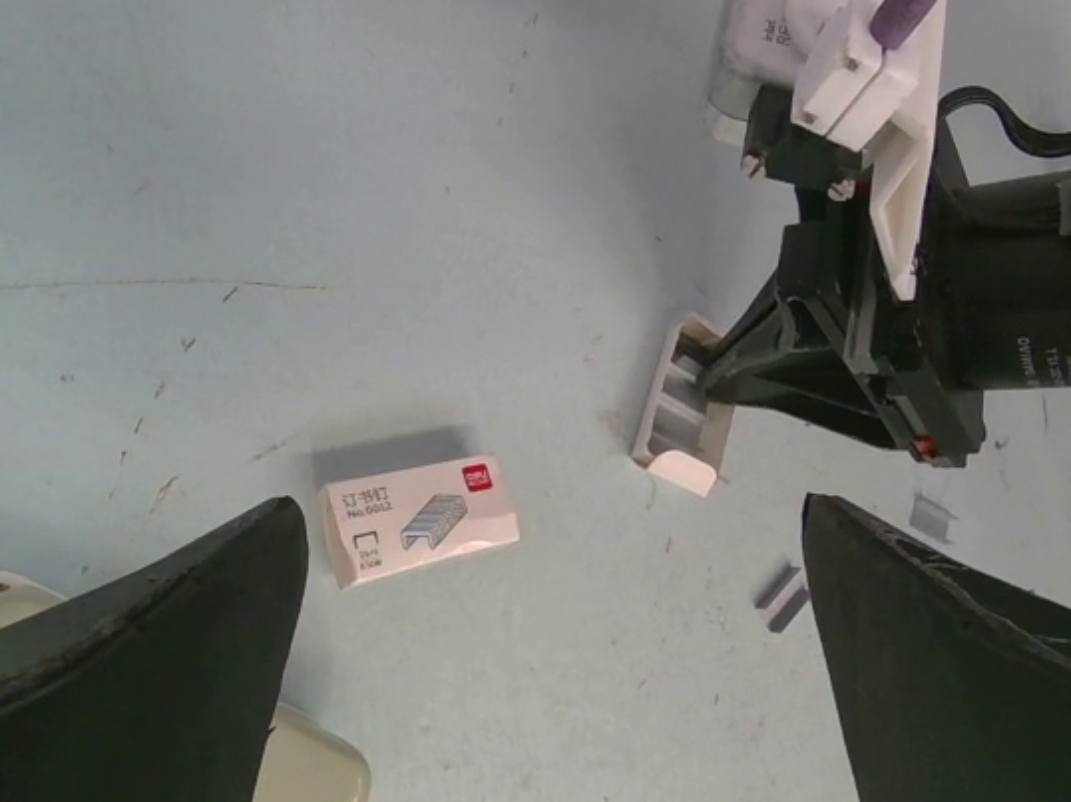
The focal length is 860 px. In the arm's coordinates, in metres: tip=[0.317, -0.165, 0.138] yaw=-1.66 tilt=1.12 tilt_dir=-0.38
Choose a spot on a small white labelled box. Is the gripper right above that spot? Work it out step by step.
Small white labelled box: pixel (425, 516)
Going straight down, the gripper lands at: (359, 531)
Offset right in the picture ≈ 0.020 m
Offset up in the picture ≈ 0.005 m
Picture right, in the arm's axes = (cos(yaw), sin(yaw)) = (cos(-1.66), sin(-1.66)) = (-0.089, -0.996)
Picture up, in the arm's axes = (-sin(yaw), cos(yaw)) = (0.996, -0.089)
Move = offset right · picture right + offset up · picture up = 0.020 · (-0.089, -0.996) + 0.005 · (0.996, -0.089) = (0.003, -0.020) m
Target = tip + move = (0.317, -0.165) + (0.003, -0.020) = (0.320, -0.185) m
Length of the move = √(0.003² + (-0.020)²) = 0.02022 m
Lined up (within 0.02 m)? 0.02022 ≥ 0.02, so no
